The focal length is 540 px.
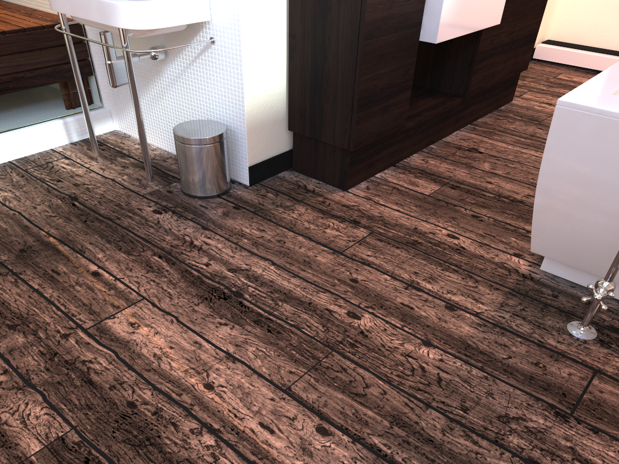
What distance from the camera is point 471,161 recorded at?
2.69 meters

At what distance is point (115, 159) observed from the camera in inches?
102

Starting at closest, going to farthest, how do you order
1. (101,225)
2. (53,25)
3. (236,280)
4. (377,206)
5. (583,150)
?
(583,150) → (236,280) → (101,225) → (377,206) → (53,25)

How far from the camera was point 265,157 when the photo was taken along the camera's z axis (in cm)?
240

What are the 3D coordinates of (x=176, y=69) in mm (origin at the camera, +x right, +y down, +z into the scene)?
(-581, -807, 2345)

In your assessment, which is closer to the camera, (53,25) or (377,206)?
(377,206)

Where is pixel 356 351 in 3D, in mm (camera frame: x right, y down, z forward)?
(138, 286, 1554)

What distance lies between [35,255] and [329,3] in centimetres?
141

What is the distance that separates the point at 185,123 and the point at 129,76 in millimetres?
293

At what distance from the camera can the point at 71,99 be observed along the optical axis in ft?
8.81

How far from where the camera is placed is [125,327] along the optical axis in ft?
5.28

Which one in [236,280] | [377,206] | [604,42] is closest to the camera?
[236,280]

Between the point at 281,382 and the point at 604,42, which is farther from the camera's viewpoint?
the point at 604,42

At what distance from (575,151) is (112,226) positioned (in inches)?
64.0

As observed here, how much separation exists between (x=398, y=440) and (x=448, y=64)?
221 centimetres

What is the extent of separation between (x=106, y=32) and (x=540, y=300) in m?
1.89

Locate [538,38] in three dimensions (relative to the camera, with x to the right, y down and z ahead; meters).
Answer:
(1.89, -1.77, 4.40)

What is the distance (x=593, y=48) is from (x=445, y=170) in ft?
8.68

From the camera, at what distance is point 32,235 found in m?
2.01

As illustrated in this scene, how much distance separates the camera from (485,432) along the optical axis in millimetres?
1341

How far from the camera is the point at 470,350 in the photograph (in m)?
1.57

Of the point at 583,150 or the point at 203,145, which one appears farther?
the point at 203,145

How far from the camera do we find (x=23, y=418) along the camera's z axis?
1333 millimetres
